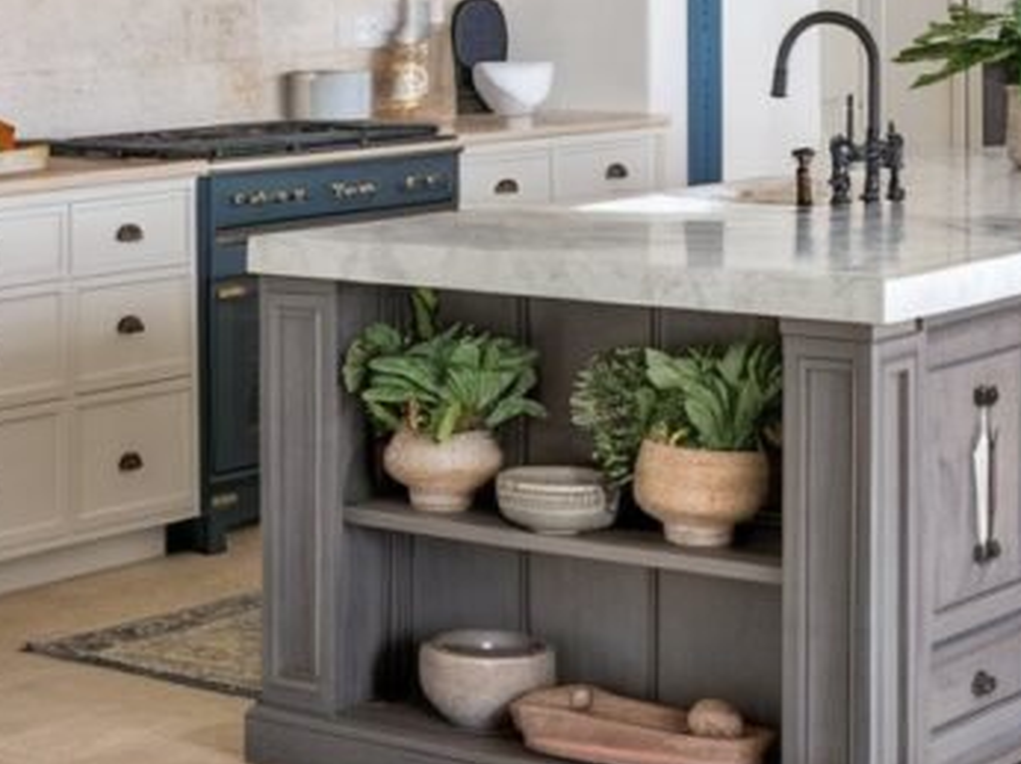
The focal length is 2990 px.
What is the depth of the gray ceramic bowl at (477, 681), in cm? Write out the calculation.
Edge pixels: (416, 681), (556, 681)
Physical span ≈ 22.5 cm
Span in the image = 556 − 416 = 140 px
Depth = focal length × physical span ÷ span in the image = 2990 × 22.5 ÷ 140 = 480.5 cm
